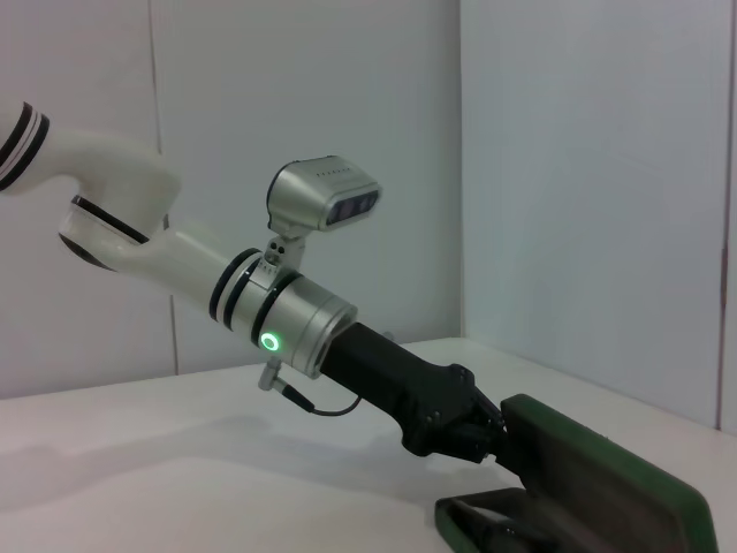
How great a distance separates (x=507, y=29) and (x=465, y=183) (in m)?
0.200

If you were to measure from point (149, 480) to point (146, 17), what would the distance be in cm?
47.9

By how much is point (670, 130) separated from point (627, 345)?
0.660 feet

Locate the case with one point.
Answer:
(599, 466)

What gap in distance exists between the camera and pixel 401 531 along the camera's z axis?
460mm

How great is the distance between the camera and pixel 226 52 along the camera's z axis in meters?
0.784

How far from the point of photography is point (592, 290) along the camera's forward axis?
2.300ft

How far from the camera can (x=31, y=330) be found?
0.750m

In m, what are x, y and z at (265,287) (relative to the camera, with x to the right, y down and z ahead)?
(-0.070, 0.006, 0.441)

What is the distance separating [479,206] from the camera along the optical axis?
2.897ft

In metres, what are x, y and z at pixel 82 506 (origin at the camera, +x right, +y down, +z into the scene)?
(-0.211, 0.163, 0.505)

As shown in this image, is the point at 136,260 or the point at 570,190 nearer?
the point at 136,260

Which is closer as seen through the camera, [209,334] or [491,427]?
[491,427]

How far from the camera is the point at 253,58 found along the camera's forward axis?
0.799 m

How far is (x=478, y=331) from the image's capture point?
0.924 metres

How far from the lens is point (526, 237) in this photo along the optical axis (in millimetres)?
793

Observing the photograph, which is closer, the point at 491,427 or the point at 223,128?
the point at 491,427

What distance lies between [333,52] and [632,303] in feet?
1.492
